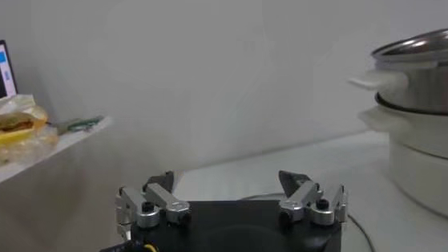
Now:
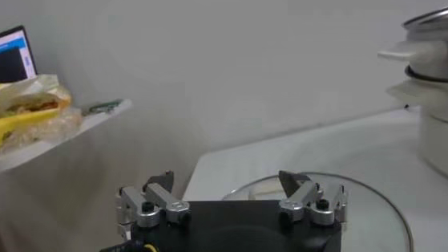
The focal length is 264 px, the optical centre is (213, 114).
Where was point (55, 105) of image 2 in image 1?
[30, 125]
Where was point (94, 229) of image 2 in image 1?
[72, 247]
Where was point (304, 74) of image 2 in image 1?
[284, 93]
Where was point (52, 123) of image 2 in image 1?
[25, 144]
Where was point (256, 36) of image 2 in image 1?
[238, 56]
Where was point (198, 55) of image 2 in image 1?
[181, 73]
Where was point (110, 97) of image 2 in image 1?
[93, 111]
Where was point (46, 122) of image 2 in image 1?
[18, 143]
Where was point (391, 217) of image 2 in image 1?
[360, 242]
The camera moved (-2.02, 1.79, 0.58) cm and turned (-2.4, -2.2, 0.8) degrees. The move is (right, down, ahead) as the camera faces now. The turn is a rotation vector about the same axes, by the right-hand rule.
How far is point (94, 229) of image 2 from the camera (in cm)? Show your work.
Match in image 1: (72, 247)
Lens distortion: small
Corrected for the turn = (72, 247) rotated by (2.4, 2.2, -0.8) degrees = (89, 233)
Shift in x = 89 − 94 = -5 px, too small to triangulate
Estimated depth ≈ 88.8 cm
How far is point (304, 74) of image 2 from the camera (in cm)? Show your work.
Match in image 1: (284, 93)
Lens distortion: small
Corrected for the turn = (284, 93) rotated by (2.4, 2.2, -0.8) degrees = (295, 80)
Shift in x = 295 − 304 = -9 px, too small to triangulate
Estimated depth ≈ 66.4 cm
